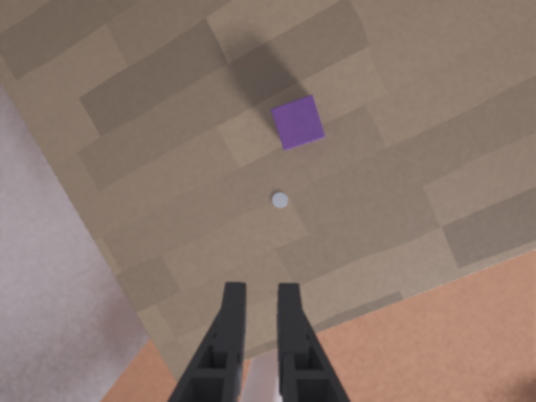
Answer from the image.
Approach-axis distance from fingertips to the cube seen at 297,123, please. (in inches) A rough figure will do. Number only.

10

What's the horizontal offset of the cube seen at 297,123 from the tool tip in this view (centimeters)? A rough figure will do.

3 to the right

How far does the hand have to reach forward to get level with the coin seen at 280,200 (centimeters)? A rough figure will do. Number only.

28

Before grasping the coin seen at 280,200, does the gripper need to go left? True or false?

False.

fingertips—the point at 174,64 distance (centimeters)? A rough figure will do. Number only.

35

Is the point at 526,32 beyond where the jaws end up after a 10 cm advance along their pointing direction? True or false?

True.

